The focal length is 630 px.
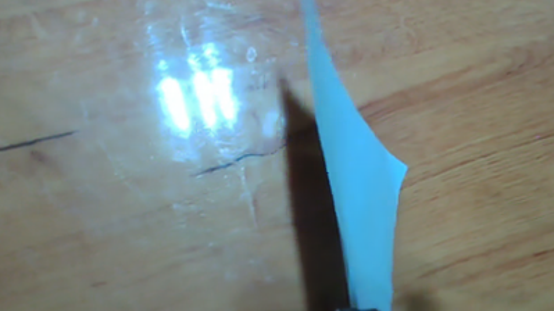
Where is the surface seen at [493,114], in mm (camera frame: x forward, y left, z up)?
(545, -184, 34)

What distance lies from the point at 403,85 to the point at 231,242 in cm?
19.7

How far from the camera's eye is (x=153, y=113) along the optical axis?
522mm

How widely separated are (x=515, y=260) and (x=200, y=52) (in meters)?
0.320

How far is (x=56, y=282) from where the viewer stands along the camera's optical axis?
1.670 feet

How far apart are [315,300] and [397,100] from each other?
0.183 metres

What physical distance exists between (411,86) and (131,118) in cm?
23.8

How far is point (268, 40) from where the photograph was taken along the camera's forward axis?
1.748ft

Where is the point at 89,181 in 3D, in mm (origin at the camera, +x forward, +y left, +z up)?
(515, 156, -21)

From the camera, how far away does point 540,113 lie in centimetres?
54.8

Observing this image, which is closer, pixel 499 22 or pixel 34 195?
pixel 34 195

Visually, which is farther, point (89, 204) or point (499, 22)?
point (499, 22)

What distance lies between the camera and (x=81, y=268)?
0.511 meters

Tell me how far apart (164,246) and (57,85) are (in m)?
0.160

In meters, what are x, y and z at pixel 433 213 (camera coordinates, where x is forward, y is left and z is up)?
(0.537, -0.133, -0.049)

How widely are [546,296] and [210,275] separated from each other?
11.26 inches

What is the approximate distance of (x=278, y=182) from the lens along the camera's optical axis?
0.528 m

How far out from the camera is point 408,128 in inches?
21.22

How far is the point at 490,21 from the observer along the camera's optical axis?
54.9cm

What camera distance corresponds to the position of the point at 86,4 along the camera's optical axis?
0.522 m
